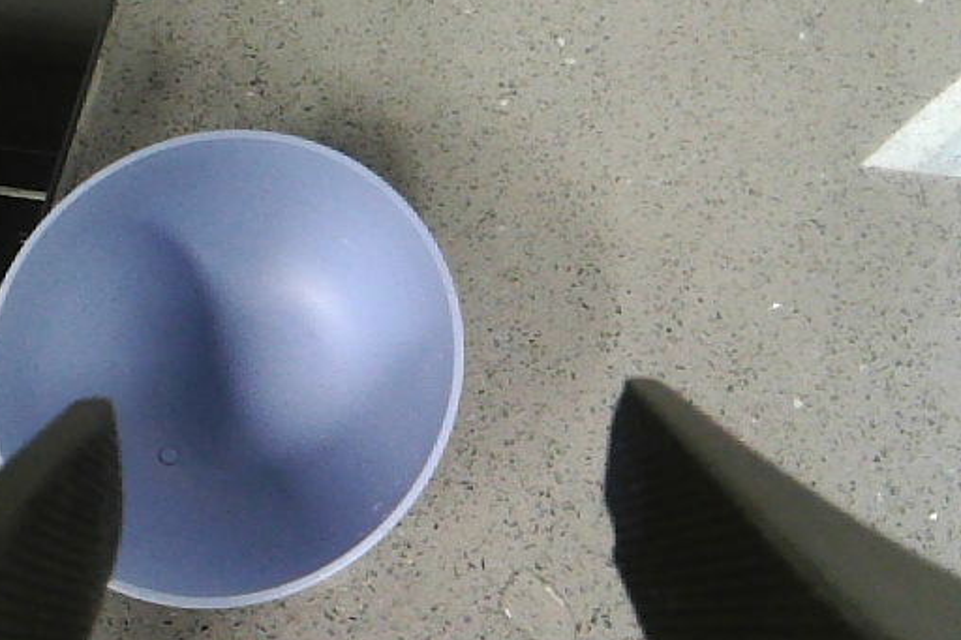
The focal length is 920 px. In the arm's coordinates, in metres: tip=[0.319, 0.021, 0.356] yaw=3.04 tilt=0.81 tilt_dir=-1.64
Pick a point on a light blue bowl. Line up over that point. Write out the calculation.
Light blue bowl: pixel (239, 286)
Going straight down, the gripper lands at: (402, 582)
Error right in the image ≈ -0.058 m
Error up in the image ≈ 0.106 m
Image right, in the arm's axes = (cos(yaw), sin(yaw)) = (cos(3.04), sin(3.04)) = (-0.995, 0.101)
Image up, in the arm's axes = (-sin(yaw), cos(yaw)) = (-0.101, -0.995)
Move = error right * image right + error up * image up = -0.058 * (-0.995, 0.101) + 0.106 * (-0.101, -0.995) = (0.047, -0.111) m
New position = tip + move = (0.319, 0.021) + (0.047, -0.111) = (0.366, -0.090) m
Length of the move = sqrt(0.047^2 + (-0.111)^2) = 0.121 m
Already lined up (within 0.02 m)? 0.121 >= 0.02, so no
